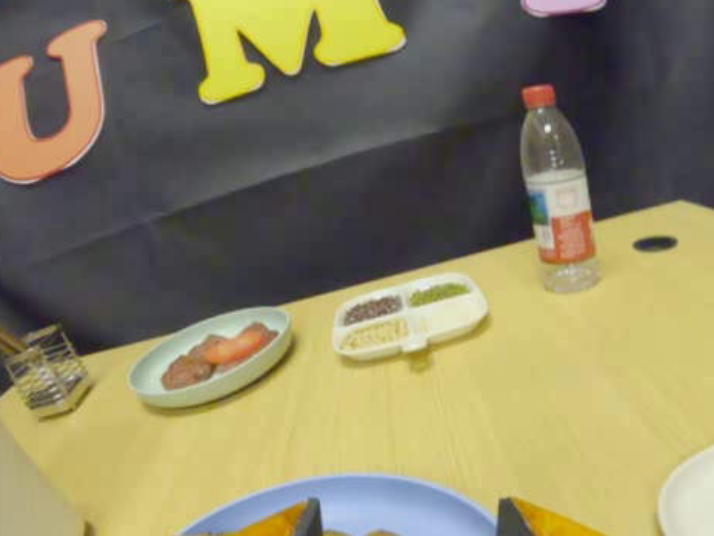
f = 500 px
| which farther the divided snack tray @ <411, 316> or the blue plate @ <408, 502> | divided snack tray |
| the wooden table @ <593, 402> z-depth (inches) | 12.0 |
| the small pale dish @ <211, 356> distance from viewpoint (inches) | 22.2 |
| depth at the spot at <211, 94> (inches) | 31.1 |
| farthest of the spot at <420, 364> and the spot at <180, 293> | spot at <180, 293> |
